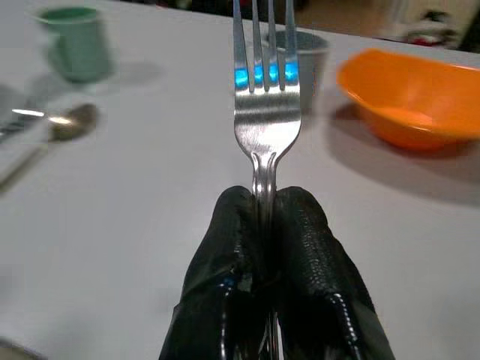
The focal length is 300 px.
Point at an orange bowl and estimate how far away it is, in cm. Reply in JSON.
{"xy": [418, 103], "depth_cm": 37.1}
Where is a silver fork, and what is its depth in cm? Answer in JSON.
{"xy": [267, 112], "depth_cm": 11.4}
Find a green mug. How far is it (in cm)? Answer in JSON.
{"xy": [77, 52], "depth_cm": 38.6}
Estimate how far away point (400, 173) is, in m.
0.29
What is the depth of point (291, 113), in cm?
11.4
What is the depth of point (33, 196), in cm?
25.9
